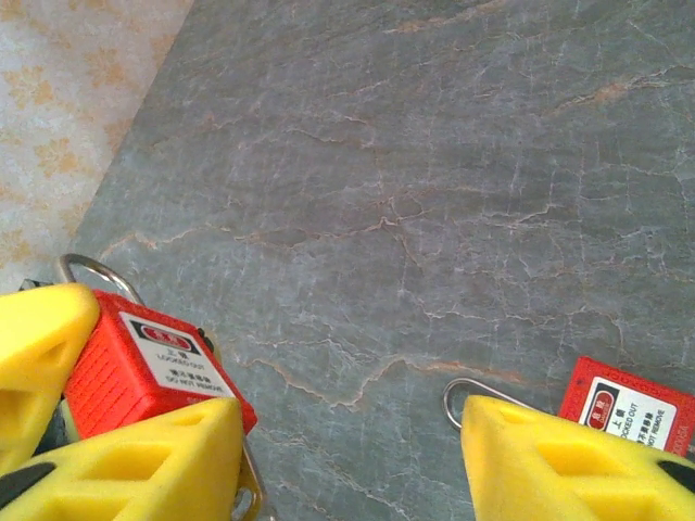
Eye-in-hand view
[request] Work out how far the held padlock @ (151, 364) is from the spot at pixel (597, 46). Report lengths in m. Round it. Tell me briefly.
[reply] The held padlock @ (151, 364) and the spot at pixel (597, 46) sit about 0.28m from each other.
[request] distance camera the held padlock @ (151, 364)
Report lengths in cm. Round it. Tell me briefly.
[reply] Along the camera's viewing axis, the held padlock @ (151, 364) is 10cm out.
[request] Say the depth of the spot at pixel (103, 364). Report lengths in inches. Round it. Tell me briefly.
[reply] From the lens, the spot at pixel (103, 364) is about 4in away.
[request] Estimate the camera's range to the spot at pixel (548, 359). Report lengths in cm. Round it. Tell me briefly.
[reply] Relative to the camera, the spot at pixel (548, 359) sits at a depth of 21cm.
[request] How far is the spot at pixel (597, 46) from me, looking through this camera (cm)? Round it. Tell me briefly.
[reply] The estimated depth of the spot at pixel (597, 46) from the camera is 25cm.
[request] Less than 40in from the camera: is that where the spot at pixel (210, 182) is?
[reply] Yep.
